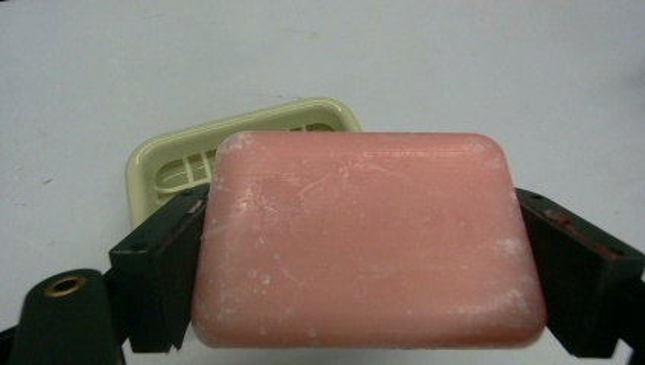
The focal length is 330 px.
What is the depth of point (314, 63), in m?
0.252
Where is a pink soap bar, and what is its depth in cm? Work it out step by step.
Pixel: (365, 253)
Endpoints: (203, 238), (527, 241)
Apparent size = sqrt((527 - 203)**2 + (241 - 238)**2) = 324 px
True size ~ 7.1 cm
Distance from the camera = focal length * true size / apparent size = 330 * 7.1 / 324 = 7.2 cm
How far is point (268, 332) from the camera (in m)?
0.064
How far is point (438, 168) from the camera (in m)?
0.078
